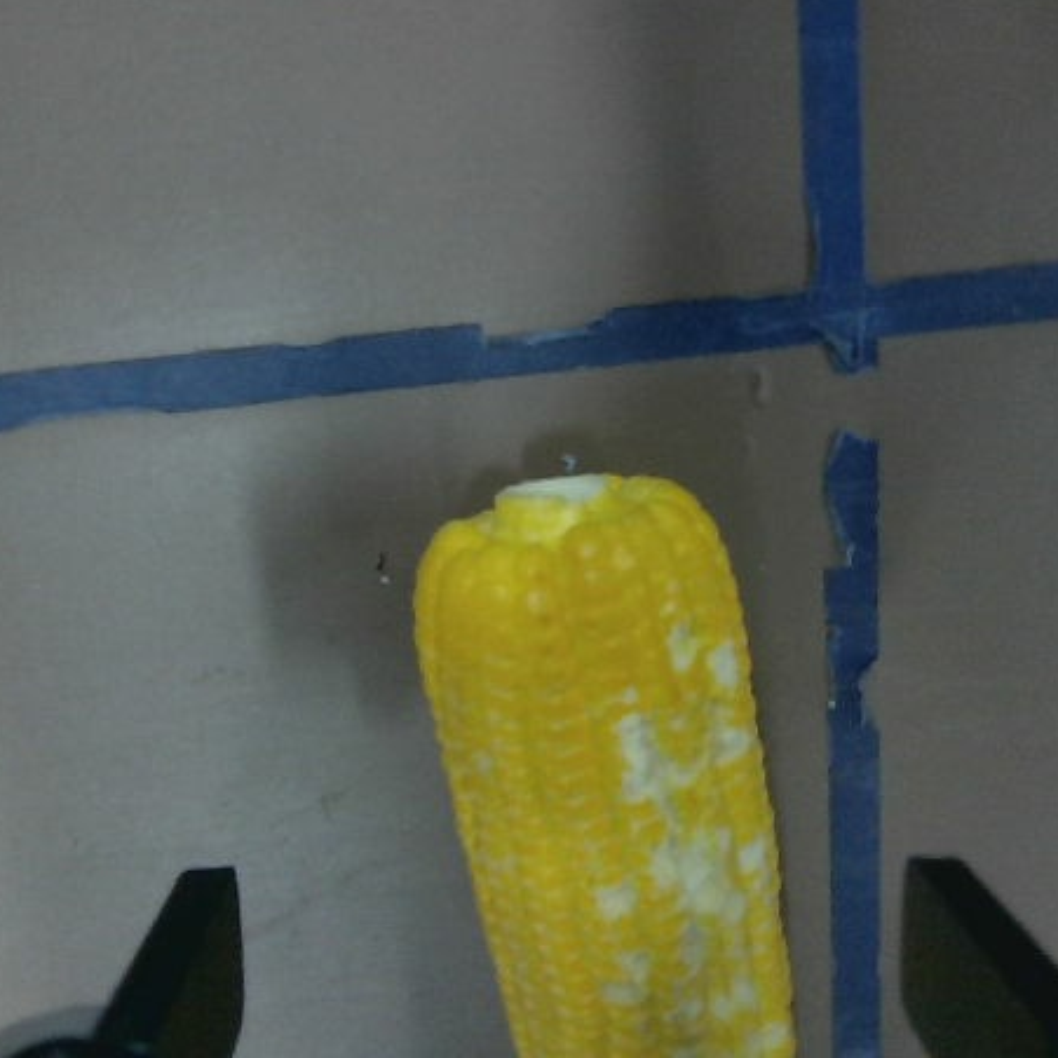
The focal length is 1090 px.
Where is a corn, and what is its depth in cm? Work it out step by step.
Pixel: (578, 613)
Opposite edges: (453, 798), (762, 753)
Span in the image = √((762 - 453)² + (798 - 753)²) = 312 px
Actual span ≈ 4.9 cm
Distance from the camera = focal length · actual span / span in the image = 1090 · 4.9 / 312 = 17.1 cm
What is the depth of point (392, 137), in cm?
18.0
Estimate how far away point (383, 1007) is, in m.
0.221
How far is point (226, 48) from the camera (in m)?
0.176
